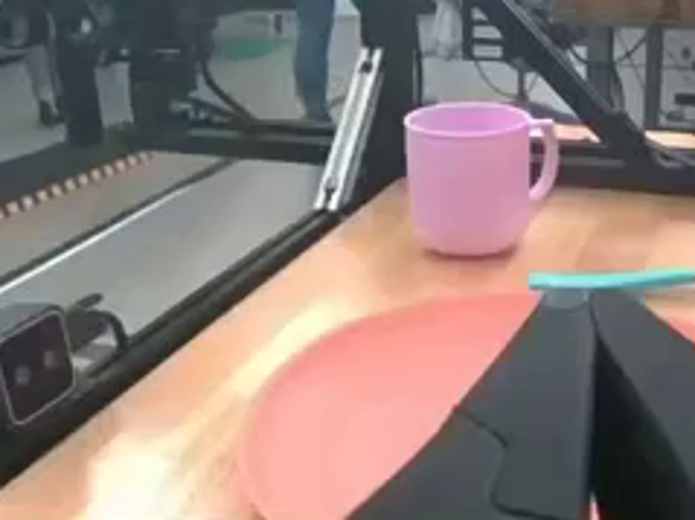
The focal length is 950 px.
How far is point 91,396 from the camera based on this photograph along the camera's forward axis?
0.488 m

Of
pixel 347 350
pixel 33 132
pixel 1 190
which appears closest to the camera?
pixel 347 350

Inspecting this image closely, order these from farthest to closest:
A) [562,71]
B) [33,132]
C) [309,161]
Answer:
[33,132] > [309,161] > [562,71]

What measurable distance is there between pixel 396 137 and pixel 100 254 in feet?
7.349

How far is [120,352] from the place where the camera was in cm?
52.6

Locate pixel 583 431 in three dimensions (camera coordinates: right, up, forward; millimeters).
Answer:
(18, -13, 70)

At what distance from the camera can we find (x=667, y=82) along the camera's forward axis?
10.266 feet

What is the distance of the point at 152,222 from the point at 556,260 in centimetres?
259.4

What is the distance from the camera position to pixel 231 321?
573mm

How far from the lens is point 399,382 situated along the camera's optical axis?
475 millimetres

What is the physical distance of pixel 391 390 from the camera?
1.545 feet

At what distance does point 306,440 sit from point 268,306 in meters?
0.173

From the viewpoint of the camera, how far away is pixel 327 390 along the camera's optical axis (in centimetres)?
45.8

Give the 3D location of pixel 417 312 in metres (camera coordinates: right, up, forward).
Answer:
(0.040, -0.028, 0.515)

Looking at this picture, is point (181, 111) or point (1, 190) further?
point (1, 190)

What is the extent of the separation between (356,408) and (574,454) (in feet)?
1.280

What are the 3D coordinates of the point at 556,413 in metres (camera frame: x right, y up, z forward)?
(0.017, -0.012, 0.073)

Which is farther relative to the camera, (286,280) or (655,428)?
(286,280)

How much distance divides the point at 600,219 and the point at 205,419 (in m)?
0.348

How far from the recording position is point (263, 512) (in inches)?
14.63

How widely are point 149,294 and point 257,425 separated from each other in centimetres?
219.4

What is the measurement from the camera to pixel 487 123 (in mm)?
679

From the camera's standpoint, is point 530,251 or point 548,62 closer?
point 530,251
